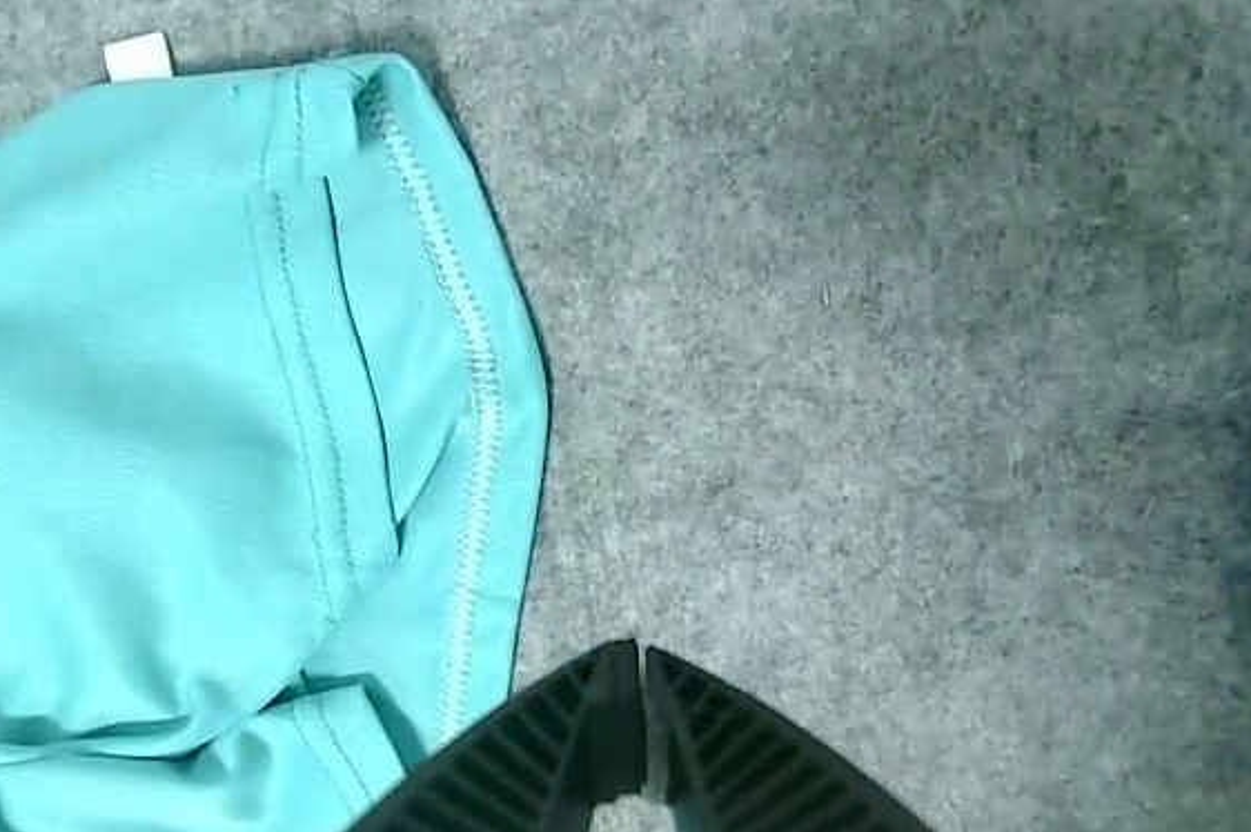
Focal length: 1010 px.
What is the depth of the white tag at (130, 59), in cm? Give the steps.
True size ~ 1.3 cm
Endpoints: (104, 64), (170, 53)
Size in the image = sqrt((170 - 104)**2 + (64 - 53)**2) = 67 px
Depth = focal length * true size / size in the image = 1010 * 1.3 / 67 = 19.6 cm
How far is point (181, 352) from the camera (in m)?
0.19
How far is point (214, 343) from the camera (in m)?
0.19
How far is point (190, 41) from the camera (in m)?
0.18
